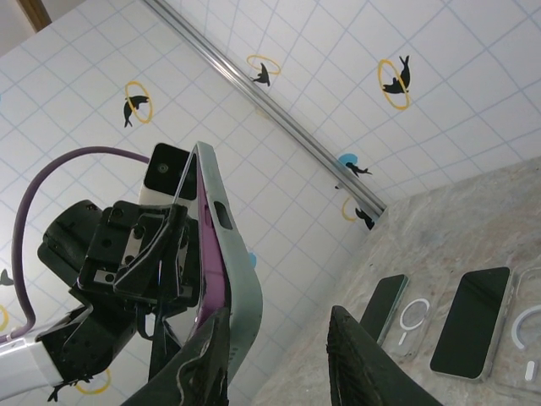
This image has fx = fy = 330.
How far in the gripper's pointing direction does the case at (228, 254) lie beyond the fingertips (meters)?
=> Around 0.028 meters to go.
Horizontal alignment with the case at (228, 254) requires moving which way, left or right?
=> Left, no doubt.
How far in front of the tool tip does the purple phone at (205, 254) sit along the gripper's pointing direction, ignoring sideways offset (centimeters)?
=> Around 2.6 centimeters forward.
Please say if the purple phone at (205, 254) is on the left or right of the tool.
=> Left, judging by the image.
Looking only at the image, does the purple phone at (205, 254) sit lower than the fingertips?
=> No.
